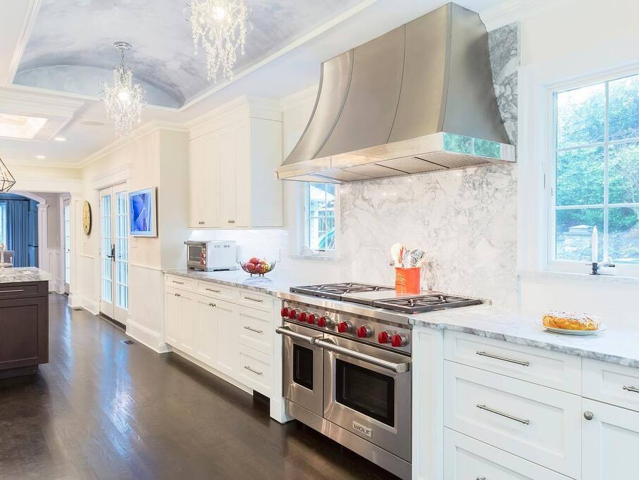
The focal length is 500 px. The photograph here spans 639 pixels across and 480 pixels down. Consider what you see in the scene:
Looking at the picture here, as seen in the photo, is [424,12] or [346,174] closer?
[424,12]

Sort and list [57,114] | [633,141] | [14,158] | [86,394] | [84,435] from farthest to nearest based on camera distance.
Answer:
1. [14,158]
2. [57,114]
3. [86,394]
4. [84,435]
5. [633,141]

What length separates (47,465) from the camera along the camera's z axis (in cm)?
282

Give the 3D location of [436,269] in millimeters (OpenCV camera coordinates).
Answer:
(740, 184, 3112)

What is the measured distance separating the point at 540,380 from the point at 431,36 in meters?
1.84

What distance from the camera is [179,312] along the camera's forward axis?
5.09 m

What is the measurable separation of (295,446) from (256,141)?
104 inches

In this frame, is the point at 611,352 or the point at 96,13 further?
the point at 96,13

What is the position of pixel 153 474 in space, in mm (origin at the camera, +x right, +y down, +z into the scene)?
(-901, 1271, 2707)

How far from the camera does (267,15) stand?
3.40 metres

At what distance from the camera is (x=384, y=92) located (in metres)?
2.90

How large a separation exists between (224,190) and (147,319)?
1.98 m

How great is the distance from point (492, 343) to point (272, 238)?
3.00m

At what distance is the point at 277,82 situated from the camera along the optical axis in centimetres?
404

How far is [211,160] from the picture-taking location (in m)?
5.13

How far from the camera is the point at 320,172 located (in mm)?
3192

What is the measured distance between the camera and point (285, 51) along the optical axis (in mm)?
3387

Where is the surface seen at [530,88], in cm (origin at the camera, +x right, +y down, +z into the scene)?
(111, -79, 258)

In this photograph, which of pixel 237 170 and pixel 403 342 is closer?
pixel 403 342

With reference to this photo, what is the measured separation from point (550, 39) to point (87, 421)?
3738mm

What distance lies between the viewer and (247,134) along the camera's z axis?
4.51 m

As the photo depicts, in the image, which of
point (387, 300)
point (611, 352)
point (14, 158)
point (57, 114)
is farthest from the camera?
point (14, 158)

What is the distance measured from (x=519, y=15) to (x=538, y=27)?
0.43 feet
